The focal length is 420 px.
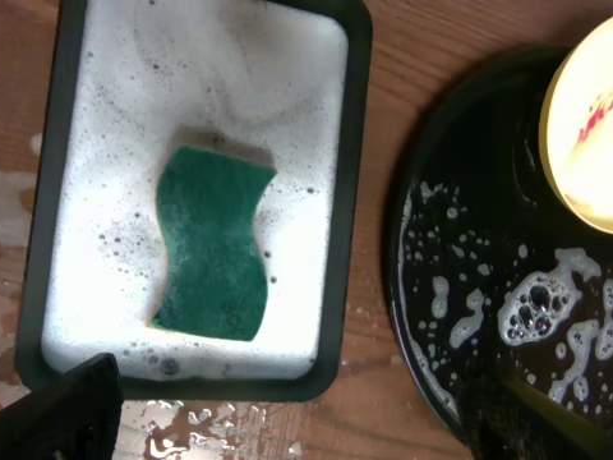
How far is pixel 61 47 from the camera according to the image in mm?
239

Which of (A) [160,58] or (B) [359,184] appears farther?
(B) [359,184]

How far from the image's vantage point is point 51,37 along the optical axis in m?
0.256

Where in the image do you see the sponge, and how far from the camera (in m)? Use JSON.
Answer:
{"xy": [213, 243], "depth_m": 0.257}

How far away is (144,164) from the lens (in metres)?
0.261

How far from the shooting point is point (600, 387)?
378 mm

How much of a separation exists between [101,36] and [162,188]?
0.104m

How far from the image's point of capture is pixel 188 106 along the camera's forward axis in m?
0.270

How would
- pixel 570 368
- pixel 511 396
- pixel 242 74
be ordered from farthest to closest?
pixel 570 368
pixel 242 74
pixel 511 396

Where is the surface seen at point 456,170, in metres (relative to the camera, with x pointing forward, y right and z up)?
(0.333, 0.119, 0.047)

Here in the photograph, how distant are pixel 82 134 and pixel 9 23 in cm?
8.4

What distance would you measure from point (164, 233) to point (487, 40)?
1.010 feet

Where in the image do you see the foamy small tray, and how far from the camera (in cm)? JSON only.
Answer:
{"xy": [307, 192], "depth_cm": 29.3}

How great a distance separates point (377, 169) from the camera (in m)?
0.322

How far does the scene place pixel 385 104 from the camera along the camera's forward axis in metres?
0.325

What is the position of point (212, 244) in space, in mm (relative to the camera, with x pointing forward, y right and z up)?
(256, -59, -9)

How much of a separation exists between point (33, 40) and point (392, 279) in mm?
290

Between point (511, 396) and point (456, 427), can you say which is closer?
point (511, 396)

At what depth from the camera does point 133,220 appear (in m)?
0.257
